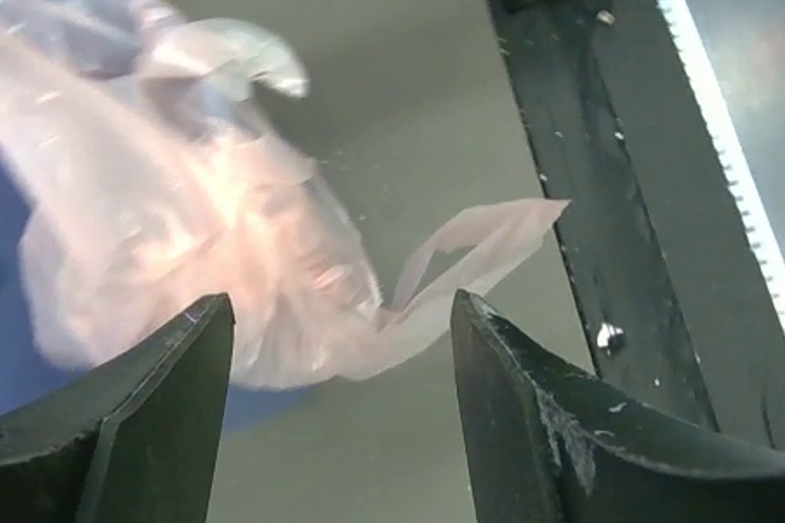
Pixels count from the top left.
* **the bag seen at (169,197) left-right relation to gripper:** Left.
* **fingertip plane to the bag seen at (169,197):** 0.076 meters.
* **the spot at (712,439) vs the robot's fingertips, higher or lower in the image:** Lower.
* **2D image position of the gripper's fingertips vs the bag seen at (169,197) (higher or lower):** Lower.
